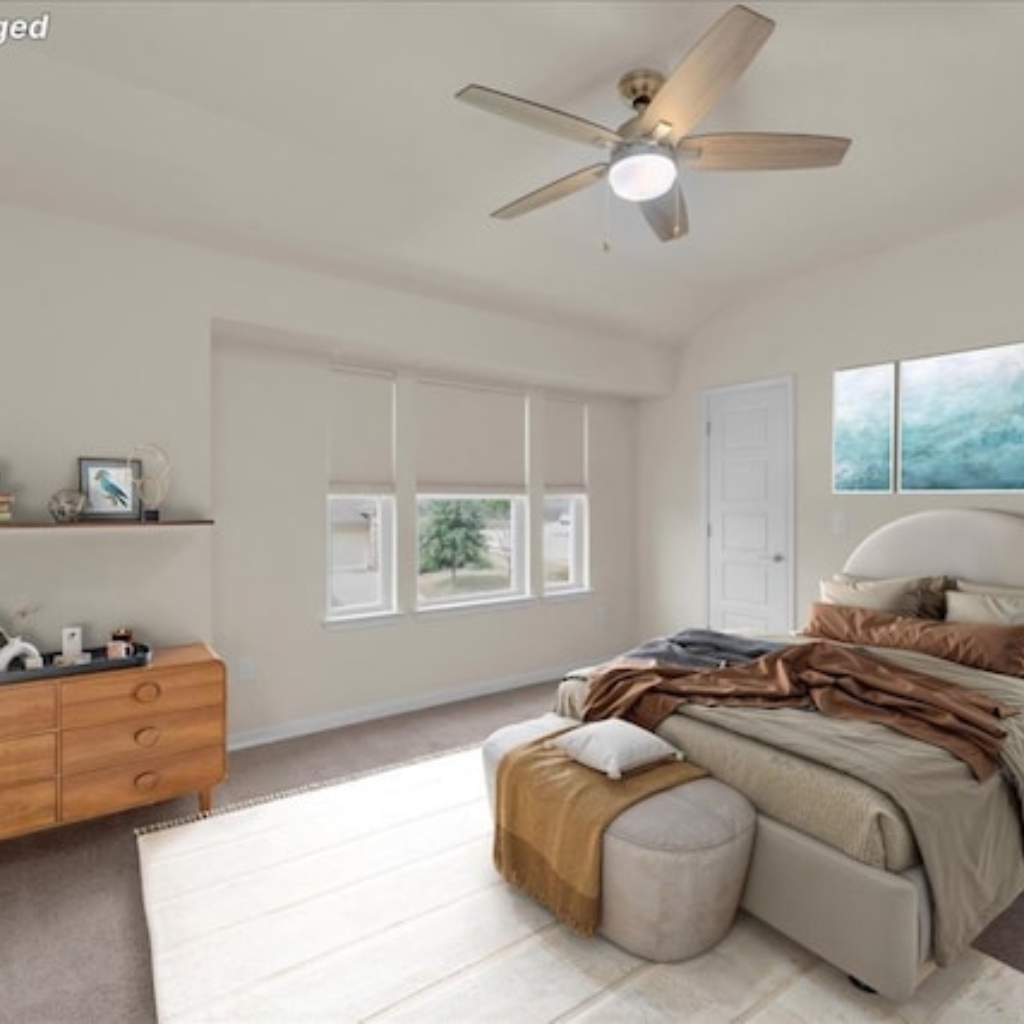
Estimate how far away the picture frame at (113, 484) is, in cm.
309.2
